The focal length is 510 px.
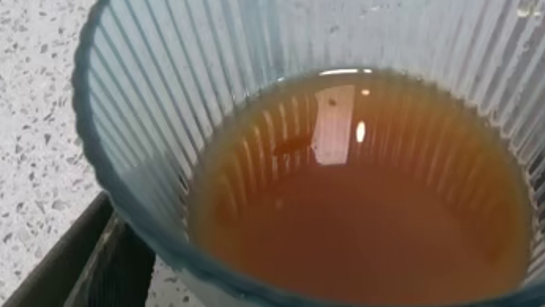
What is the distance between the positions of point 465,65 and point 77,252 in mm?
91

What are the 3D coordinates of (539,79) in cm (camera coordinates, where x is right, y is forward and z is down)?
(5.5, 10.1, -1.5)

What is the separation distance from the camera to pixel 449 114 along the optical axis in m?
0.121

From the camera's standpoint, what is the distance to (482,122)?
0.385ft

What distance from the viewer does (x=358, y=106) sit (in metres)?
0.129

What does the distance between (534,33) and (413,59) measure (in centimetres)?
3.0

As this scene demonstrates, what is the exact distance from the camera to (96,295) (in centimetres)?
8.4

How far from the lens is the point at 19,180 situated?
0.647 feet

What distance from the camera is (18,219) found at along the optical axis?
18.7 cm

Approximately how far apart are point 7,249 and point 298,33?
0.420 ft

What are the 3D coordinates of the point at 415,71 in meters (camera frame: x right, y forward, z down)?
(0.036, 0.126, -0.020)

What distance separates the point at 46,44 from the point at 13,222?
0.091 metres

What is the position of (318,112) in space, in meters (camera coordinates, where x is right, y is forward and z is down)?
(0.012, 0.130, -0.010)

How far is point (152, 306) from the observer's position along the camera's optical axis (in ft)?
0.537

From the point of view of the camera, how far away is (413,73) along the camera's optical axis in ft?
0.414

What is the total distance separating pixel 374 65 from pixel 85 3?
0.177 metres

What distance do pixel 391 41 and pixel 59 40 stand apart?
6.81 inches

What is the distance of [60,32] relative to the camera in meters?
0.245
